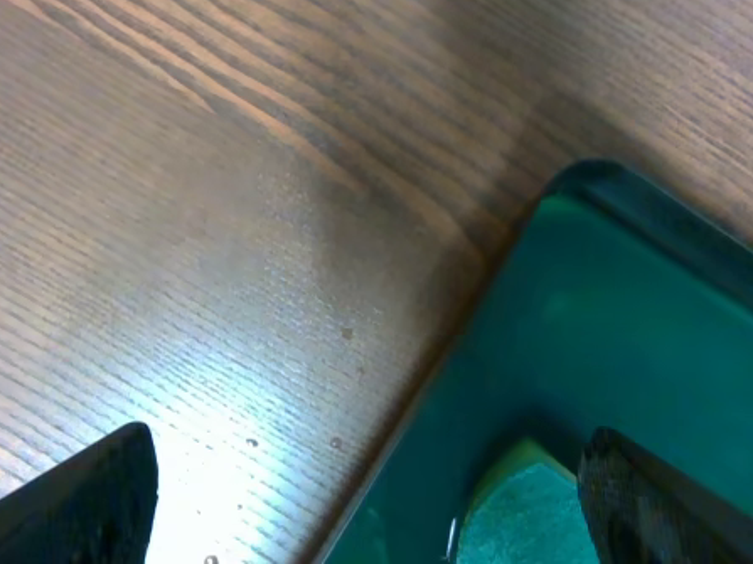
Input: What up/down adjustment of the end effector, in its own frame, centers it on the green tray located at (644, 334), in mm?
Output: Down: 68 mm.
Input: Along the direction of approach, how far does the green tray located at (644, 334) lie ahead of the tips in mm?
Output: Approximately 140 mm.
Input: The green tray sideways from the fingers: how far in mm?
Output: Right: 127 mm.
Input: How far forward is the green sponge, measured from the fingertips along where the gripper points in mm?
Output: Approximately 78 mm.
